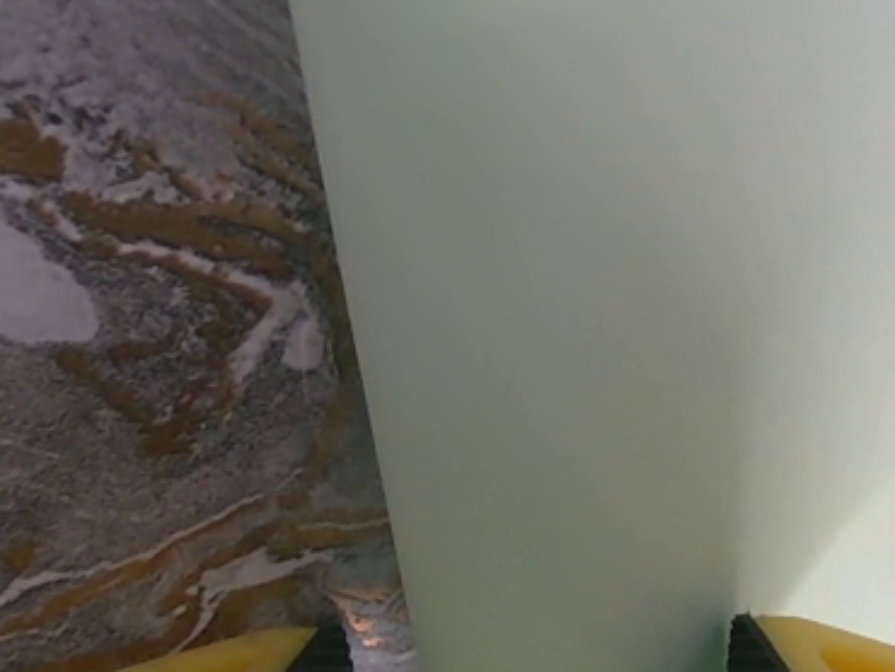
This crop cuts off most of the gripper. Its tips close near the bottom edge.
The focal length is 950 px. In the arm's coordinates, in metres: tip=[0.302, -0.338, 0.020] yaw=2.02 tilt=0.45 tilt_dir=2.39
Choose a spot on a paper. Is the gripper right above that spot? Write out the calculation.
Paper: at (702, 213)
Going straight down, the gripper lands at: (517, 646)
Gap right in the picture ≈ 0.019 m
Gap up in the picture ≈ 0.043 m
Picture right, in the arm's axes = (cos(yaw), sin(yaw)) = (cos(2.02), sin(2.02)) = (-0.434, 0.901)
Picture up, in the arm's axes = (-sin(yaw), cos(yaw)) = (-0.901, -0.434)
Move = gap right × picture right + gap up × picture up = 0.019 × (-0.434, 0.901) + 0.043 × (-0.901, -0.434) = (-0.047, -0.002) m
Target = tip + move = (0.302, -0.338) + (-0.047, -0.002) = (0.255, -0.340) m
Distance to move = √((-0.047)² + (-0.002)²) = 0.047 m
Lined up (within 0.02 m)? 0.047 ≥ 0.02, so no
